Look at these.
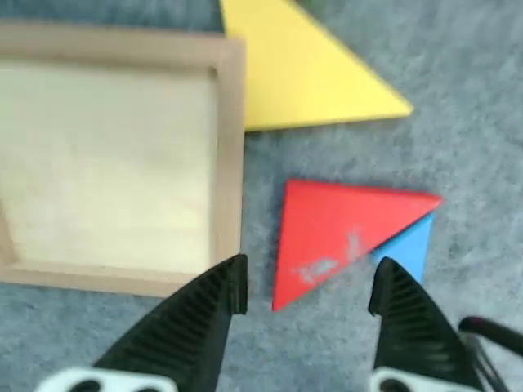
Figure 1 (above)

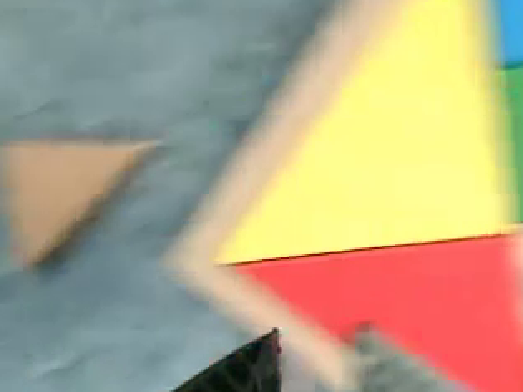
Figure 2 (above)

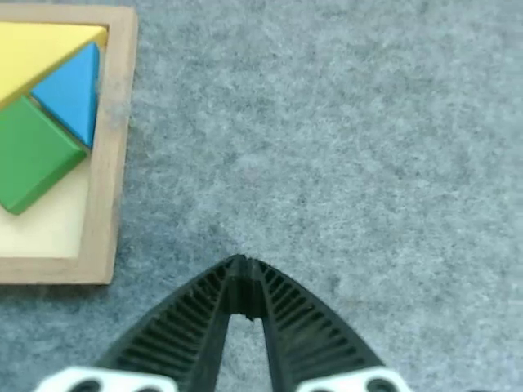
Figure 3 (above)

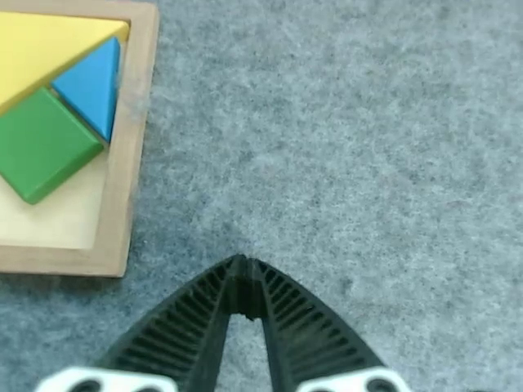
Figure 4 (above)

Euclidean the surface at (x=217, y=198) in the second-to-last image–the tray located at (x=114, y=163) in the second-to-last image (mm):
42
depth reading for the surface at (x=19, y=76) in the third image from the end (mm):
187
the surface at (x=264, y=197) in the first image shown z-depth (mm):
168
